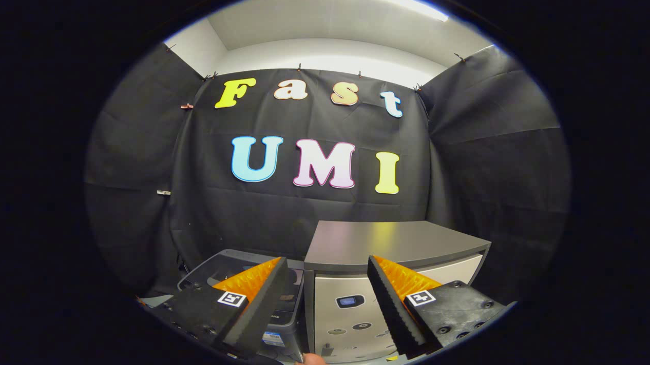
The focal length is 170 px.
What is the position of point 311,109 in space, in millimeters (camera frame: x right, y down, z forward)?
(-90, -550, 1015)

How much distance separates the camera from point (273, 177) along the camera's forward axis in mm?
926

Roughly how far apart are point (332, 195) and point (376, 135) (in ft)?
1.748

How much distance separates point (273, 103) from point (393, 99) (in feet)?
2.897

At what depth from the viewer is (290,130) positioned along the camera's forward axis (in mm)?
980

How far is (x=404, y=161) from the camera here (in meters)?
1.011

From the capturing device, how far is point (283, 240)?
2.887ft

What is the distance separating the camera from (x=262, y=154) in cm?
94.2

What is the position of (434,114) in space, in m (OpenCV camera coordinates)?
(0.778, -0.577, 0.934)

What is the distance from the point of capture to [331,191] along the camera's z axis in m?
0.951

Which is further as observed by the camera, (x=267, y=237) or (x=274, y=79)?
(x=274, y=79)

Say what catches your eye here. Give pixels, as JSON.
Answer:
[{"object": "low dark machine", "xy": [228, 266]}, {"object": "small dark panel", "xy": [349, 302]}, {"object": "light strip", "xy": [418, 8]}]

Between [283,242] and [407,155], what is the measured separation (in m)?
0.999

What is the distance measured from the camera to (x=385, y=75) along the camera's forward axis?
1098 mm

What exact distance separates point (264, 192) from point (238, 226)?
0.284 metres

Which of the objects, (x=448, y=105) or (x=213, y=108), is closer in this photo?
(x=448, y=105)

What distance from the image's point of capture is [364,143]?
1016 mm
